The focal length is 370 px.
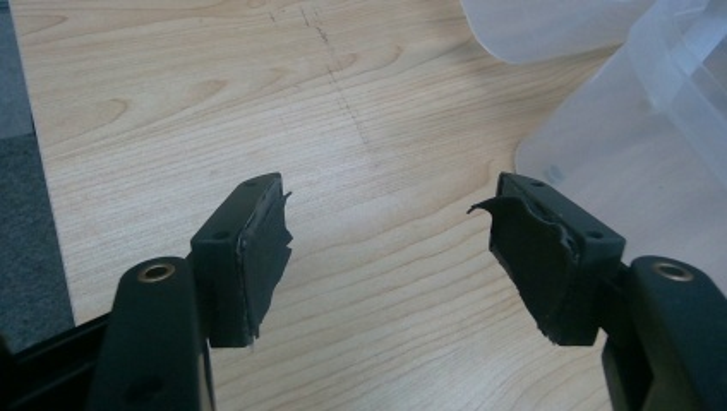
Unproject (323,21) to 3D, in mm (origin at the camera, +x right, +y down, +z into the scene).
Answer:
(-26, -121, 242)

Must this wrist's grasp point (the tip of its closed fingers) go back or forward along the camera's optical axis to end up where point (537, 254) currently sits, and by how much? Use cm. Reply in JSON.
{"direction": "back", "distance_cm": 2.5}

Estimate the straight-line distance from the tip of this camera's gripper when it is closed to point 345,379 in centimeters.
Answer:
8.8

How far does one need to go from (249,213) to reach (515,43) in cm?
20.6

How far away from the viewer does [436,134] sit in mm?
227

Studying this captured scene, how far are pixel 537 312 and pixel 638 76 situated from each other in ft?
0.376

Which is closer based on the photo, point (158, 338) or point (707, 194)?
point (158, 338)

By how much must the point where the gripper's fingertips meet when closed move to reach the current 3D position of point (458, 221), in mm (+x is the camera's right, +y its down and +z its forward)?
(43, 1, 94)

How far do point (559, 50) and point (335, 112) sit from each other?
145 mm

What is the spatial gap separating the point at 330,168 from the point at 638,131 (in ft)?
0.470

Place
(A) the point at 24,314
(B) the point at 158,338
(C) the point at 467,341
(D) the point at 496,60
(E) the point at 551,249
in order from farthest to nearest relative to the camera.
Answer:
(A) the point at 24,314, (D) the point at 496,60, (C) the point at 467,341, (E) the point at 551,249, (B) the point at 158,338

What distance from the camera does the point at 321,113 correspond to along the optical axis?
215mm

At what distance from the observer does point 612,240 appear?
7.4 cm

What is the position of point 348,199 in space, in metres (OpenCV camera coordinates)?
(-0.008, -0.003, 0.198)

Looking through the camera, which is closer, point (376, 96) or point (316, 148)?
point (316, 148)

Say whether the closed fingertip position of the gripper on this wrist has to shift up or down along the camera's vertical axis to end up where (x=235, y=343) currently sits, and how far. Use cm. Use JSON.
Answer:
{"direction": "down", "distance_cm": 2.3}

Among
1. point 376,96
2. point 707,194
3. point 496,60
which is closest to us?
point 707,194

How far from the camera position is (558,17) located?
0.696 ft

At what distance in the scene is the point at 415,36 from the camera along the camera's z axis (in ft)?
0.837

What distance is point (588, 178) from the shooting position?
0.188m

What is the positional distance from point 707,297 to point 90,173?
0.221m

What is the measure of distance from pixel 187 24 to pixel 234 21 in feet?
0.087

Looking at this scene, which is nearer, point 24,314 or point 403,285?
point 403,285

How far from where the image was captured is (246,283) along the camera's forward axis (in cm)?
7.8

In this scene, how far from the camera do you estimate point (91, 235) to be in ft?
0.540

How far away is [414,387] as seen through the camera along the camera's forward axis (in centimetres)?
16.9

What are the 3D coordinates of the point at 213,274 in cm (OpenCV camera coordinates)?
(-3.0, 1.4, 7.5)
